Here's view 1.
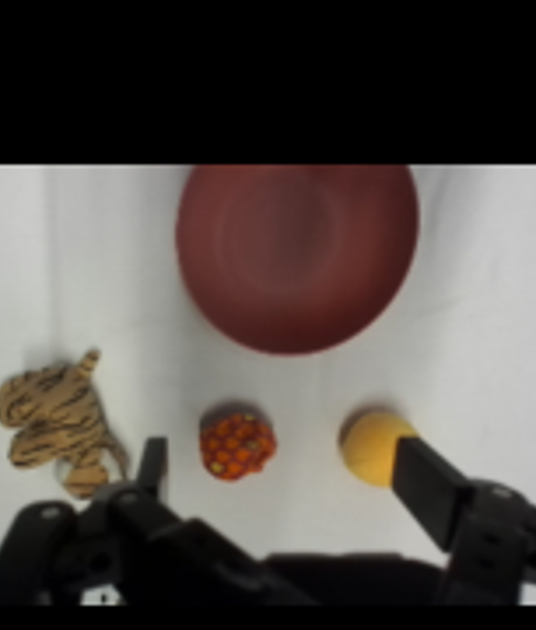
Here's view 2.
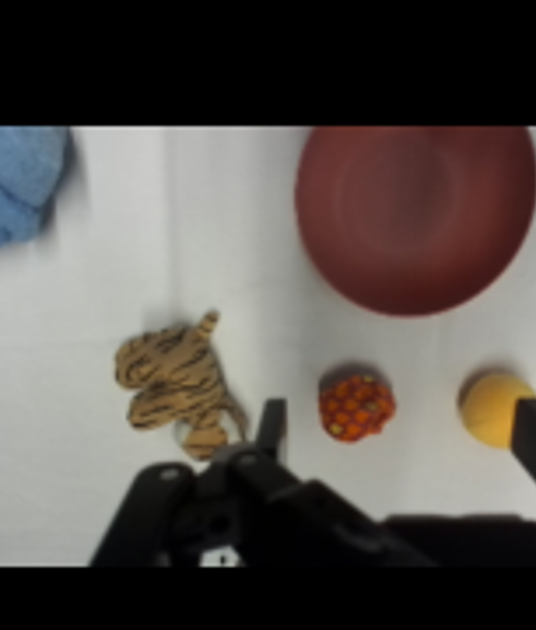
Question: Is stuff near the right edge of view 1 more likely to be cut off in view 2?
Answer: yes

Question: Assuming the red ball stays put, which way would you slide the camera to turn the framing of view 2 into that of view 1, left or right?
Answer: right

